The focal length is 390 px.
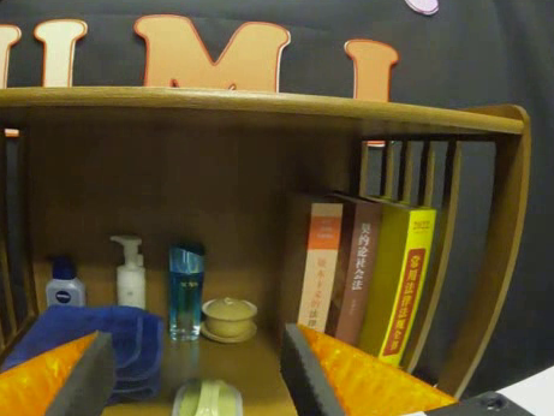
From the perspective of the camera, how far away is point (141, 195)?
0.583 m

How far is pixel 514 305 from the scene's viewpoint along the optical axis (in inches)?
42.19

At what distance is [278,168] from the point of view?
24.91 inches

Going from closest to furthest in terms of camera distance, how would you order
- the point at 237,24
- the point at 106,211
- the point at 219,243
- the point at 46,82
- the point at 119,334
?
the point at 119,334 → the point at 106,211 → the point at 219,243 → the point at 46,82 → the point at 237,24

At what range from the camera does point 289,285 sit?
22.90 inches

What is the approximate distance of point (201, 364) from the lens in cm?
52.5

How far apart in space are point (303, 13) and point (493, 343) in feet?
4.123

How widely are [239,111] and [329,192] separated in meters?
0.363

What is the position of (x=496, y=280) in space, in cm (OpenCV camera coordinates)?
(22.1, 8.3, 33.9)

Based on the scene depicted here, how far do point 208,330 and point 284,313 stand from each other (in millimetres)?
124

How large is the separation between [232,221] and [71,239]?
0.264 meters

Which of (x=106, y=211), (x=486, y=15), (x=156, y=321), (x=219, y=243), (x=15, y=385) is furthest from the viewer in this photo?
(x=486, y=15)

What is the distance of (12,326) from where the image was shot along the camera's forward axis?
0.460 metres

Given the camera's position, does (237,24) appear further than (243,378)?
Yes

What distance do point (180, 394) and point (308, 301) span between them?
21.0 cm

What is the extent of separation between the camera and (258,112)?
275mm

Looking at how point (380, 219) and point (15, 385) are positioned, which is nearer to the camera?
point (15, 385)

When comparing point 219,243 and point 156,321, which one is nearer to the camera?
point 156,321

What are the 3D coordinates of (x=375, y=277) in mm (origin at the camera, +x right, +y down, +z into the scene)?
(134, 105, 509)

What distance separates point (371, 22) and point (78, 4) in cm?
74.4

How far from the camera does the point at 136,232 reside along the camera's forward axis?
0.591 m

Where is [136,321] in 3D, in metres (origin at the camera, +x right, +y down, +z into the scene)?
(-0.175, 0.173, 0.469)

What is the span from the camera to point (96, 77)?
76.9cm
